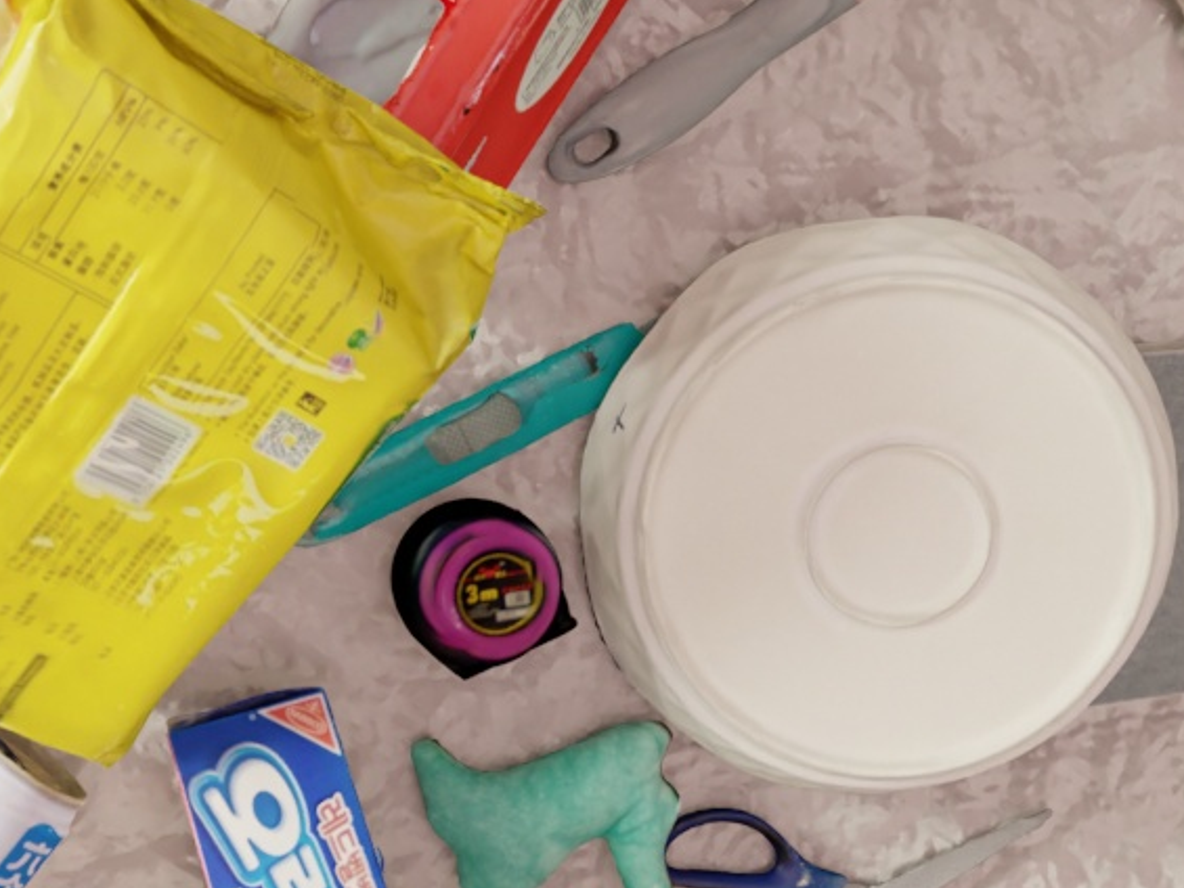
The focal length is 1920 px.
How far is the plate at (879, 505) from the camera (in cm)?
65.0
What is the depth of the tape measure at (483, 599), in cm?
65.2
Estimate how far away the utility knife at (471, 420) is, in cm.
65.7
